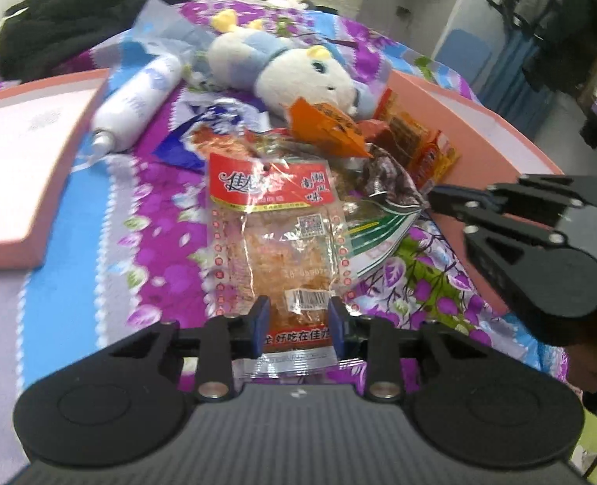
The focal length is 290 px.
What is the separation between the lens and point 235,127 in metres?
0.281

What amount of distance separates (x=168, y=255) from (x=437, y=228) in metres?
0.280

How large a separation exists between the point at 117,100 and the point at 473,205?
0.332 m

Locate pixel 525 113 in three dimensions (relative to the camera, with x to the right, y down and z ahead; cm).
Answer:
(181.2, -101.6, 161.0)

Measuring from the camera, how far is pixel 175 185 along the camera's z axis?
0.783 ft

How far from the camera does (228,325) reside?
0.099m

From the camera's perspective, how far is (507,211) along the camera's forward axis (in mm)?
158

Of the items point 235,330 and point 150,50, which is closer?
point 235,330

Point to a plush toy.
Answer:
[293,72]

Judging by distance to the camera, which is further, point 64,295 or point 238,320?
point 64,295

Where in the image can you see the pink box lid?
(23,155)

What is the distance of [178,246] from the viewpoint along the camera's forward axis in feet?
0.672

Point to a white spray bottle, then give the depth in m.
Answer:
(136, 100), 0.250 m

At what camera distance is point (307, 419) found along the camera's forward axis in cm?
5.2

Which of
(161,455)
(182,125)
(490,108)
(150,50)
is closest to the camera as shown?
(161,455)

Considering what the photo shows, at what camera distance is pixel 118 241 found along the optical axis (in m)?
0.191

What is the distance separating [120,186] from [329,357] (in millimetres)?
227

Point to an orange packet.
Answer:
[327,127]

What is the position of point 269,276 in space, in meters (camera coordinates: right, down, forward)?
(-0.016, 0.019, 0.165)

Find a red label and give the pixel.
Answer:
[269,184]

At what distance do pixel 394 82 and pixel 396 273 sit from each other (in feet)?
0.927

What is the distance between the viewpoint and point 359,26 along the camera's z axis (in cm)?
60.0
